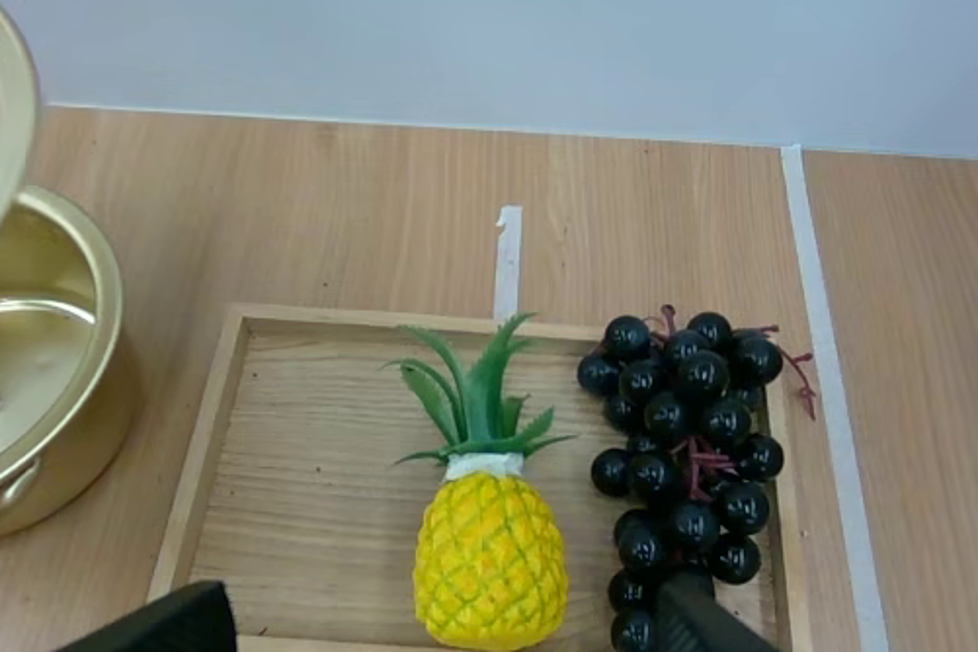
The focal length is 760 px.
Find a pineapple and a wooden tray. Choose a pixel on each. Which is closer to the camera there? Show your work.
Pineapple: at (489, 574), depth ≈ 26.1 cm
Wooden tray: at (297, 512), depth ≈ 32.8 cm
Depths: 26.1 < 32.8
Closer to the camera: pineapple
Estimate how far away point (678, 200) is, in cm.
42.7
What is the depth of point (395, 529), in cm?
32.6
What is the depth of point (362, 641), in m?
0.304
